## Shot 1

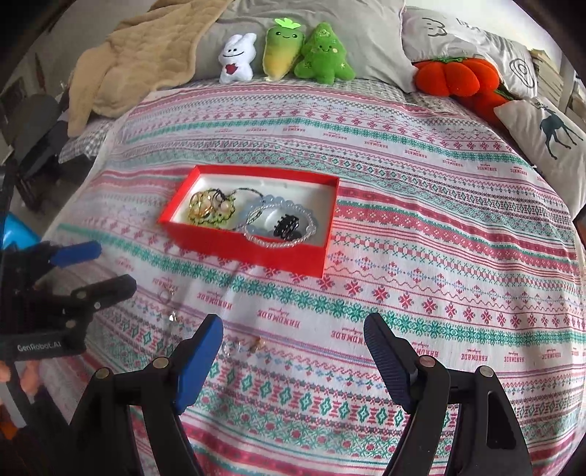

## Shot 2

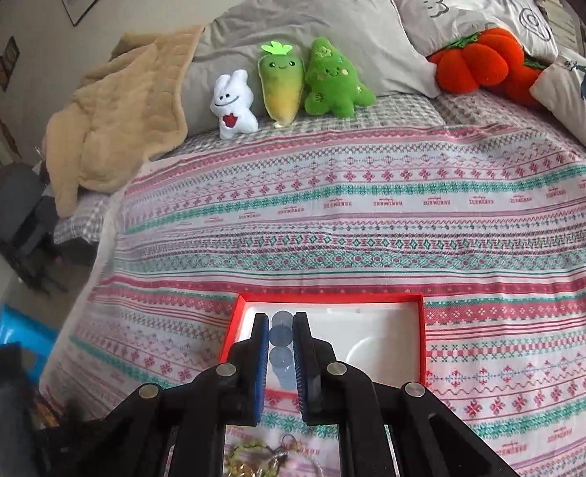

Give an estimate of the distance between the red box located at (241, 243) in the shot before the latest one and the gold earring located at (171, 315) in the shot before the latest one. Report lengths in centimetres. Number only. 11.3
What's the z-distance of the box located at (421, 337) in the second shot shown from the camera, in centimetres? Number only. 18.3
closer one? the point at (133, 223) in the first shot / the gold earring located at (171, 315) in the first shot gold earring located at (171, 315) in the first shot
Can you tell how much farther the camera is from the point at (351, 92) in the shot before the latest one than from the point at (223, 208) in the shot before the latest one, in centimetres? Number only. 15.1
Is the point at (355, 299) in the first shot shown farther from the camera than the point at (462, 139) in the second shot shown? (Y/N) N
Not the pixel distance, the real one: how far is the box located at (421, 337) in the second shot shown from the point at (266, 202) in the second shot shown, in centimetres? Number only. 30.9
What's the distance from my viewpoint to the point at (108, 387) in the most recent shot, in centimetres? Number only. 26.0
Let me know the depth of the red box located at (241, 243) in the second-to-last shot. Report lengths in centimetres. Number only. 20.9
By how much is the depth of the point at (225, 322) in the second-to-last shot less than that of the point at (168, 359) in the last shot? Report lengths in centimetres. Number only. 5.6
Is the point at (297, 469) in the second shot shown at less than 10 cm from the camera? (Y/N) N
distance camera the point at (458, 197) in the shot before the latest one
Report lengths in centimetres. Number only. 27.8
